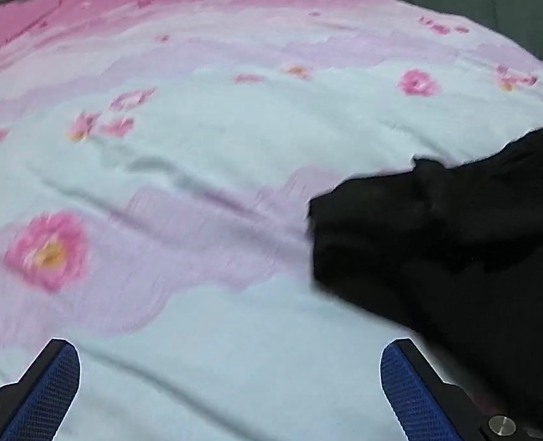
Report the depth value at the spot at pixel 146,408. [m] Round it. Leave out the unit. Answer: 0.19
Report the depth value at the spot at pixel 135,341. [m] Round it. Leave out the unit. Answer: 0.22
Report the depth value at the spot at pixel 369,229. [m] Round it. Leave out the unit. Answer: 0.27
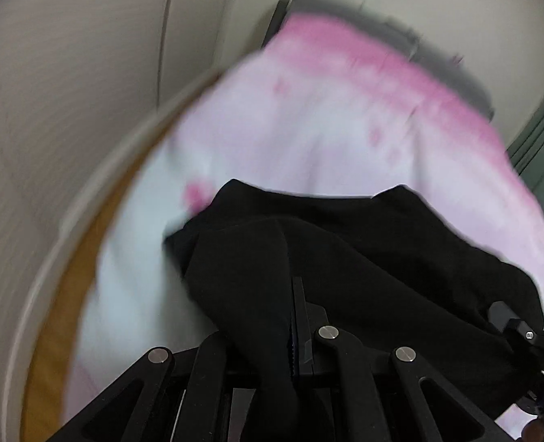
Report the depth value at the spot at pixel 238,134. [m] Round it. Leave out the unit. Answer: 0.31
Report the depth value at the spot at pixel 463,149. [m] Round it. Leave out the unit. Answer: 0.61
Report the depth value at the spot at pixel 412,64. [m] Round it. Leave out the unit. Answer: 1.03
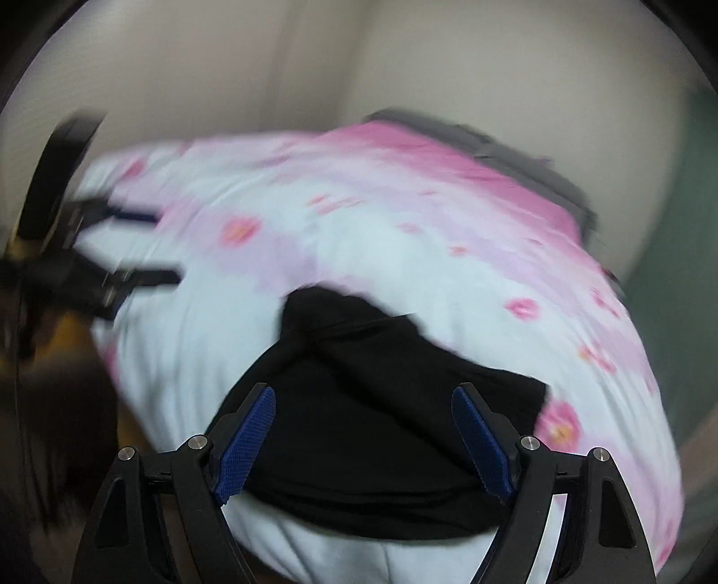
Report the depth value at the spot at pixel 375,449. [m] Round it. Leave out the unit. Answer: 0.21
Report the depth value at the spot at pixel 444,113. [m] Round it. Leave out the unit. Answer: 1.77
Report the depth value at the spot at pixel 294,248. [m] Round it. Leave out the unit. Answer: 0.41
